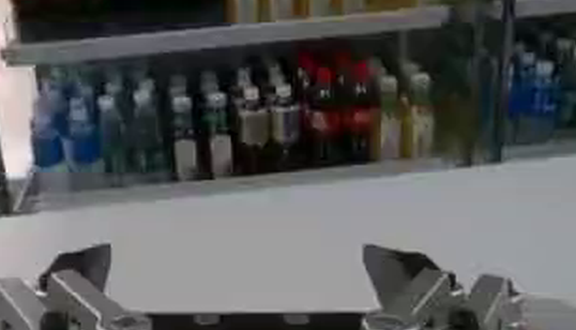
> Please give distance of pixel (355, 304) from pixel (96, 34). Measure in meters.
0.93
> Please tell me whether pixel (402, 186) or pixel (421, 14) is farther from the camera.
pixel (421, 14)
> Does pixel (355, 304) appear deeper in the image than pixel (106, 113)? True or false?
false
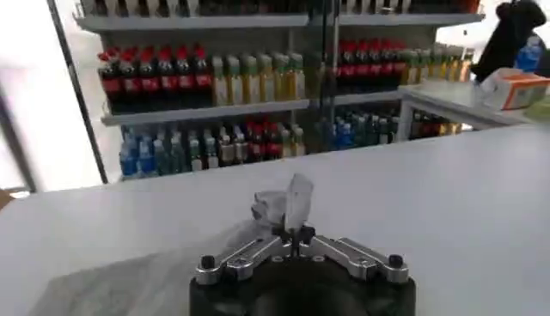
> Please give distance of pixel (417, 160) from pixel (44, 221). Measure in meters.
0.63
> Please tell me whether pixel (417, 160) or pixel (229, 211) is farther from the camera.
pixel (417, 160)
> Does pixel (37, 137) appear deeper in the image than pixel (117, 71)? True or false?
true
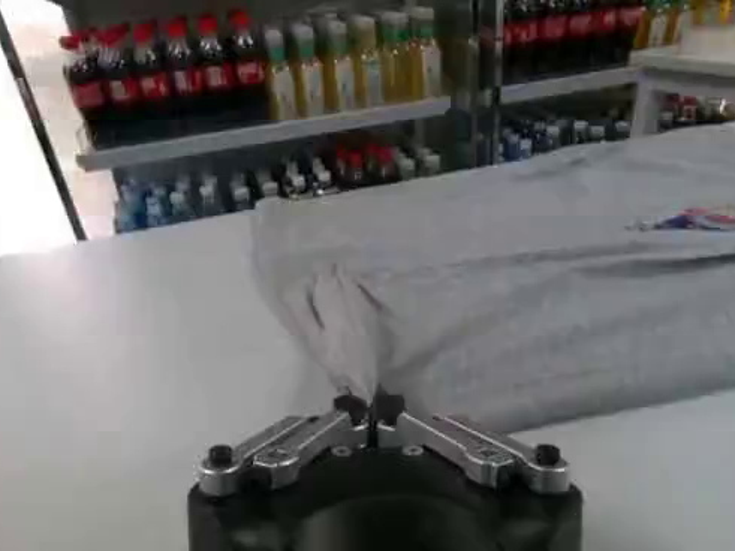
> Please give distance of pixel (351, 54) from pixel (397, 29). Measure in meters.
0.12
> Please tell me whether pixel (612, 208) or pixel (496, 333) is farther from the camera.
pixel (612, 208)
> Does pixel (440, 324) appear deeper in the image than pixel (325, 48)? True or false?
false
